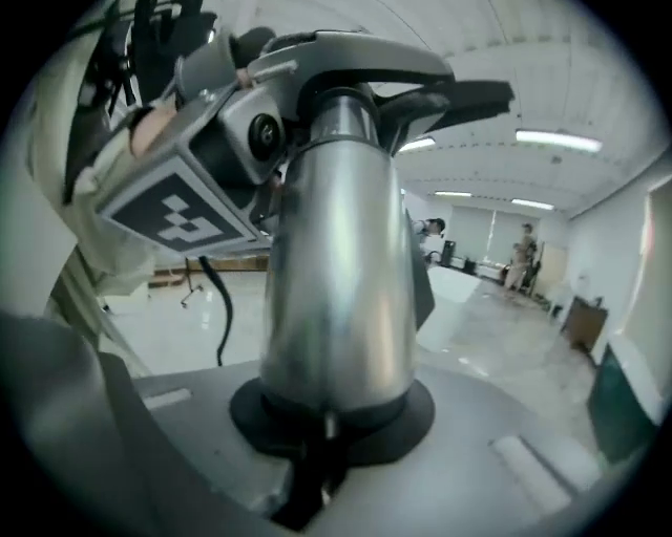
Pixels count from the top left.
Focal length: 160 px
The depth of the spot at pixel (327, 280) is 9.1 centimetres.
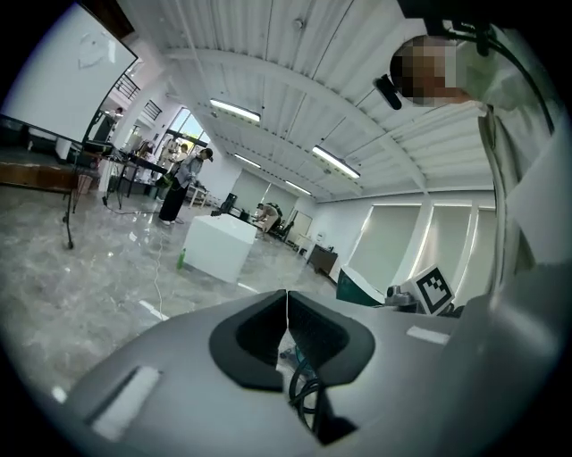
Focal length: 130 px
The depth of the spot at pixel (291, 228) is 480.4 centimetres.
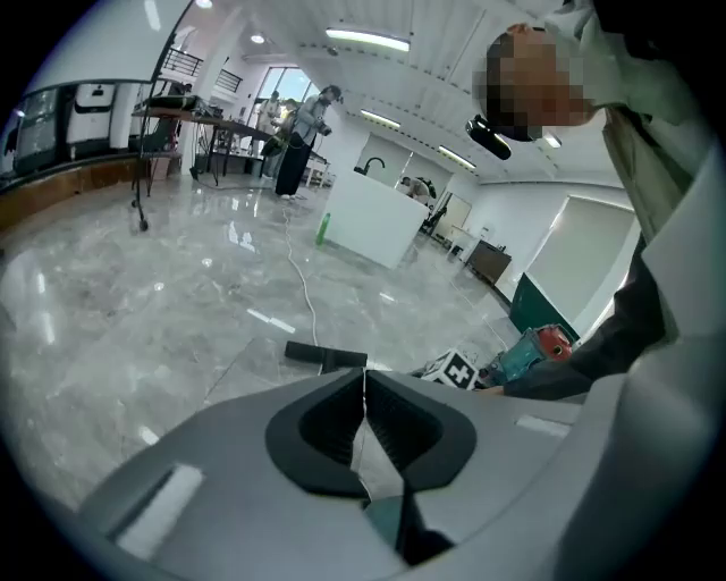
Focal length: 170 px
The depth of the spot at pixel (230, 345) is 41.0 centimetres.
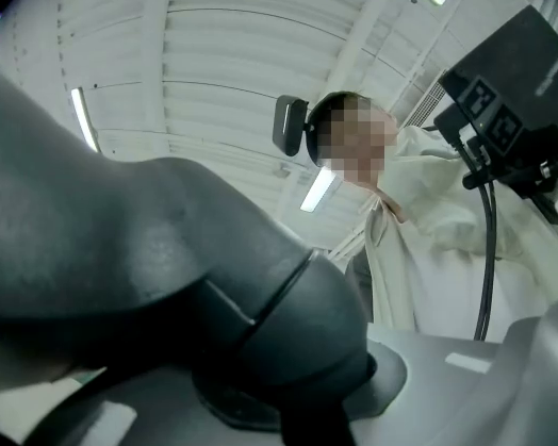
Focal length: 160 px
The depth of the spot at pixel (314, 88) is 126.7 centimetres.
